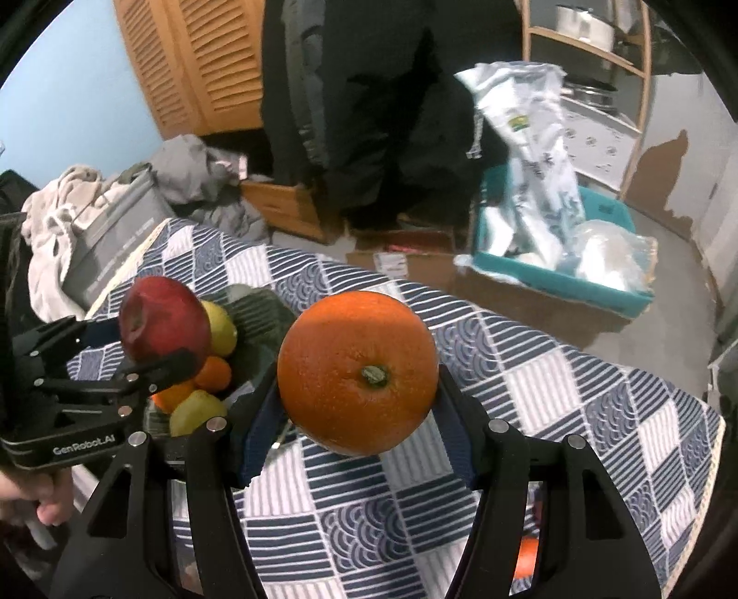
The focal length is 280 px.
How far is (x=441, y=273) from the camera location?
2.119ft

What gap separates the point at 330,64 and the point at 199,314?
425mm

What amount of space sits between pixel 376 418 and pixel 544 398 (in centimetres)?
25.4

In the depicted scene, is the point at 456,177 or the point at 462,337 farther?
the point at 456,177

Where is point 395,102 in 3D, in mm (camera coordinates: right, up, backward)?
(64, 329, -395)

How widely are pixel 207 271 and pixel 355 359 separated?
16.57 inches

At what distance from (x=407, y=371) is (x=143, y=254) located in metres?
0.619

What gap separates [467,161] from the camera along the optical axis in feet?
1.459

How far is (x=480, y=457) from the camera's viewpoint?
0.212 feet

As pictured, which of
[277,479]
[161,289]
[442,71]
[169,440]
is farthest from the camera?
[442,71]

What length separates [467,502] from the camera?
204 millimetres

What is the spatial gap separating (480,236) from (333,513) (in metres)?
0.410

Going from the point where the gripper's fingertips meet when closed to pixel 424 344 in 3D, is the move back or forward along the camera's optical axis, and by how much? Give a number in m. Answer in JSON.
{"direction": "back", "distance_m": 0.030}

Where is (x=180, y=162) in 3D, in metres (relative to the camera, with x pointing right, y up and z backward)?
(-0.521, 0.401, -0.653)

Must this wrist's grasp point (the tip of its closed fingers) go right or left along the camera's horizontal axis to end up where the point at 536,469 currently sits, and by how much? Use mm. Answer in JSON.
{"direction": "right", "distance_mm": 51}

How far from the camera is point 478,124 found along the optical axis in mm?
330

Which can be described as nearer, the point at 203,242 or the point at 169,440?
the point at 169,440

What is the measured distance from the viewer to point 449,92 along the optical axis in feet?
1.190

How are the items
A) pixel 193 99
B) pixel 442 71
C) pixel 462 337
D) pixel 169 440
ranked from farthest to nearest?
pixel 193 99, pixel 442 71, pixel 462 337, pixel 169 440

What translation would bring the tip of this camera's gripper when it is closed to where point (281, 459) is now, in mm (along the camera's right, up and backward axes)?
(-74, -118, -105)

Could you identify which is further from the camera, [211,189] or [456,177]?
[211,189]

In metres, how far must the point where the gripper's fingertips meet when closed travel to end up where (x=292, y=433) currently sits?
0.168

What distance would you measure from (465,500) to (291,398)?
228 mm

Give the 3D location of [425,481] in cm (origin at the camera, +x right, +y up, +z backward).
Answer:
(6.4, -17.0, -22.0)

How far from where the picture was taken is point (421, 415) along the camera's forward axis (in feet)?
0.316

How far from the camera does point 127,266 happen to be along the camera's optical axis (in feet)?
1.514

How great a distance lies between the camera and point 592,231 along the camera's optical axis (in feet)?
1.117
